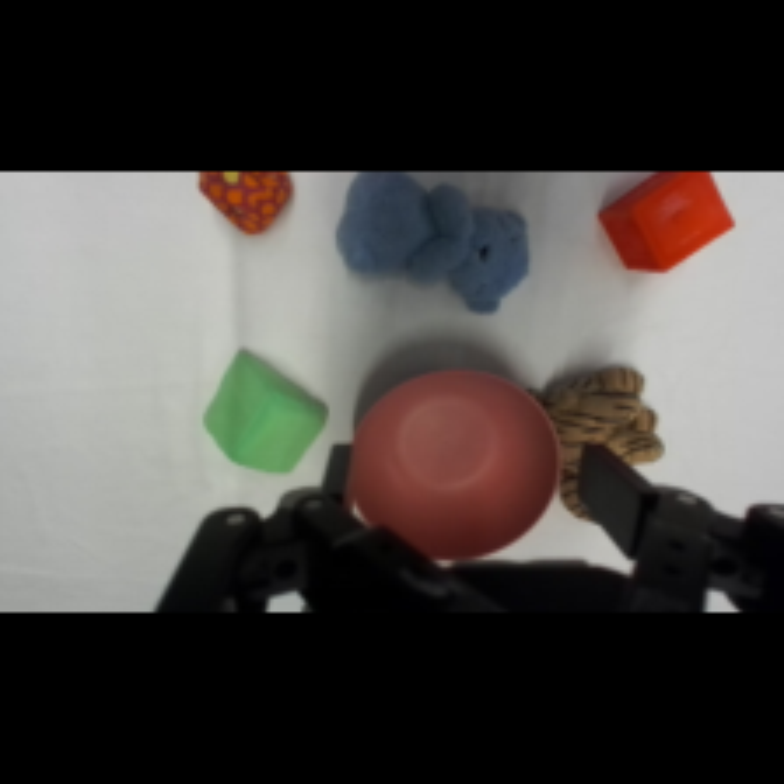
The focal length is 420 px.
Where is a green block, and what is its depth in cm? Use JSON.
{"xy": [264, 411], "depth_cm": 35.2}
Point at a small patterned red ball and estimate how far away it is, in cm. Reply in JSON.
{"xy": [246, 197], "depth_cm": 29.9}
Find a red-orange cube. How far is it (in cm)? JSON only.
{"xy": [666, 218], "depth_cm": 30.4}
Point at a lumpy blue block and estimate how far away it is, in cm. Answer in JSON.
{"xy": [432, 236], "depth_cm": 30.5}
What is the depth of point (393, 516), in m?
0.392
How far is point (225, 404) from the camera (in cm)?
37.8
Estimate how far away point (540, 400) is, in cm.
38.2
